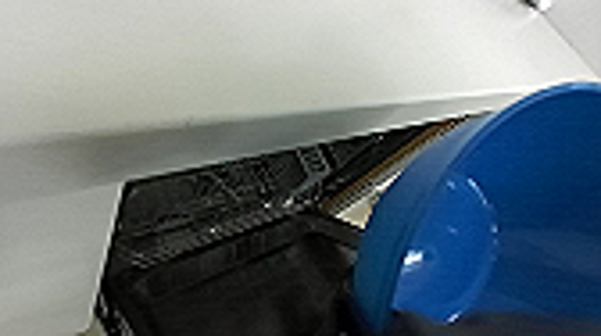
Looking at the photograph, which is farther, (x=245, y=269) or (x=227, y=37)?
(x=245, y=269)

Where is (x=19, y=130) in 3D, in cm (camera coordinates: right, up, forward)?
(-7.2, 1.0, 8.3)

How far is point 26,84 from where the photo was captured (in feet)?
0.29

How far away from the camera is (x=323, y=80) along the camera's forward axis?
0.16 m

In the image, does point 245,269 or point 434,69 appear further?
point 245,269

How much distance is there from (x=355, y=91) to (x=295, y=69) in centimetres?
3.8

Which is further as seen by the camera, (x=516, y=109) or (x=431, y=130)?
(x=431, y=130)

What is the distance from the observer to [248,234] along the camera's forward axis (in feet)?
2.44

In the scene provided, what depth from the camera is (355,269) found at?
0.13m

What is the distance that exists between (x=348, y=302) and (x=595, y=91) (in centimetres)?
13.1

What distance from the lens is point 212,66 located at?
131 mm

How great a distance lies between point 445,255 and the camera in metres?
0.20

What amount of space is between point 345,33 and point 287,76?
0.07 meters

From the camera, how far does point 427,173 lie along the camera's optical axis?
118mm

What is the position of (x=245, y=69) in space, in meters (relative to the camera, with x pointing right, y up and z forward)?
(-0.024, 0.042, 0.140)

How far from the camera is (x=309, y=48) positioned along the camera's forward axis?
0.17m

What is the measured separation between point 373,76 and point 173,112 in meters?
0.12
